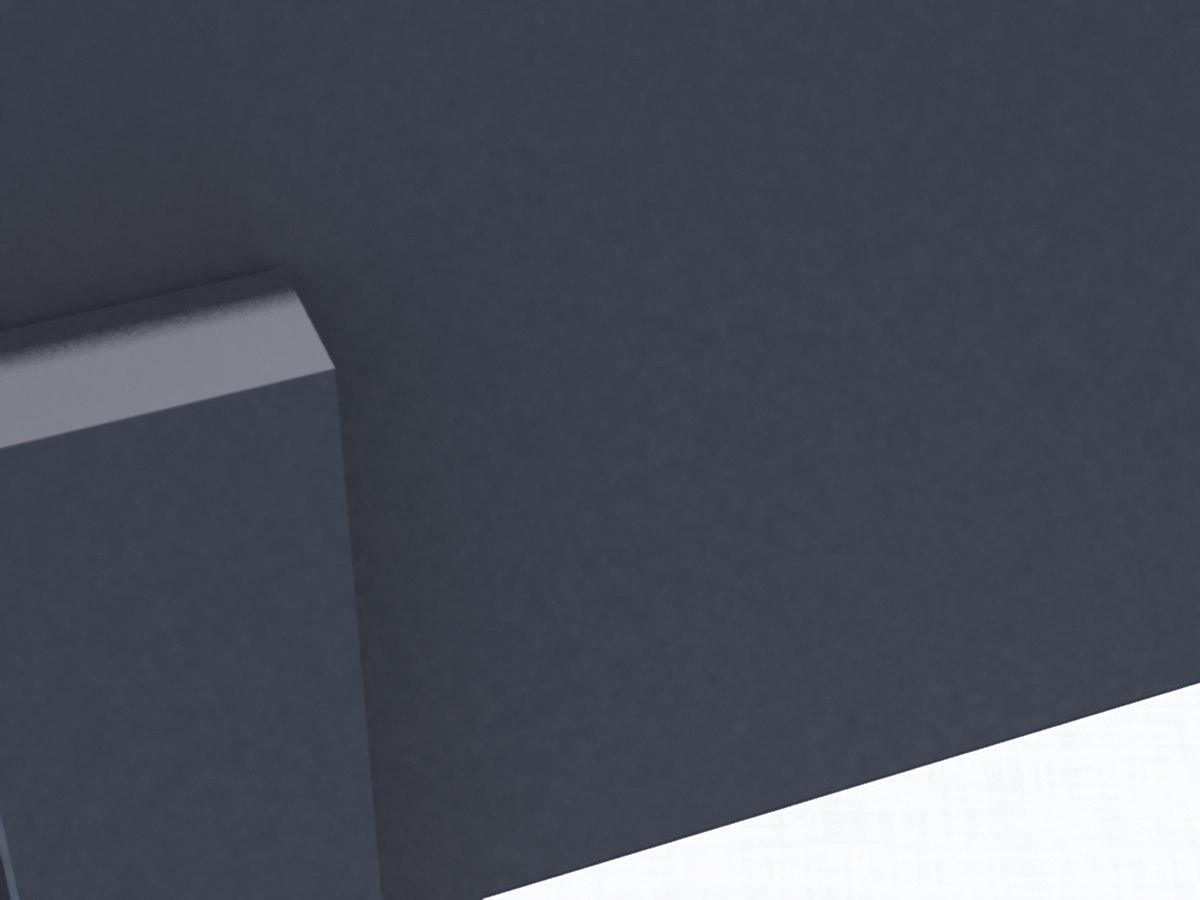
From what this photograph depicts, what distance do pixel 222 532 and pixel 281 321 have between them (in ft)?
0.099

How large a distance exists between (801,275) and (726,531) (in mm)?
51

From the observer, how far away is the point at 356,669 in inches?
15.40

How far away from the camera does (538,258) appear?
1.286 ft

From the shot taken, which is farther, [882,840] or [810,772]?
[882,840]

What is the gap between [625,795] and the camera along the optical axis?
47.2 cm

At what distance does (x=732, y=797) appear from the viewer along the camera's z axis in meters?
0.484

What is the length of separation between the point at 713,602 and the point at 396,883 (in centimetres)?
7.5

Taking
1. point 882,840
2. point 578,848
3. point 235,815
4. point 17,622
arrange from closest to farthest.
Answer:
1. point 17,622
2. point 235,815
3. point 578,848
4. point 882,840

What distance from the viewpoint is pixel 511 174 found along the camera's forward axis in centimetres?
38.1

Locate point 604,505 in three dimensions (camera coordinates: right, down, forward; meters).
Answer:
(0.001, 0.009, 0.427)

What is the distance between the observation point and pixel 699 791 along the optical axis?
1.573 feet

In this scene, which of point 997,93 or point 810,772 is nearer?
point 997,93

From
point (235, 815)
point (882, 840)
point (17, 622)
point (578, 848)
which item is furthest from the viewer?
point (882, 840)

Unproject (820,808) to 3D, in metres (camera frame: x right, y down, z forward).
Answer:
(0.056, 0.091, 0.672)

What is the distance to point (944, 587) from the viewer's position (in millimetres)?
471

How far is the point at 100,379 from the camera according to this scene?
0.354m

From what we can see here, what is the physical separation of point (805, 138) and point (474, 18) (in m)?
0.060

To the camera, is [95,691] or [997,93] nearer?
[95,691]

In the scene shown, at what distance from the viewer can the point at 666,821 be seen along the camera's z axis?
481 millimetres

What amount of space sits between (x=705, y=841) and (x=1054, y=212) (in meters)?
0.278

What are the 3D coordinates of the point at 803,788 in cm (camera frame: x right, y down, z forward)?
(3.8, 6.3, 49.0)

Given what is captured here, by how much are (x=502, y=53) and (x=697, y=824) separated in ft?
0.567
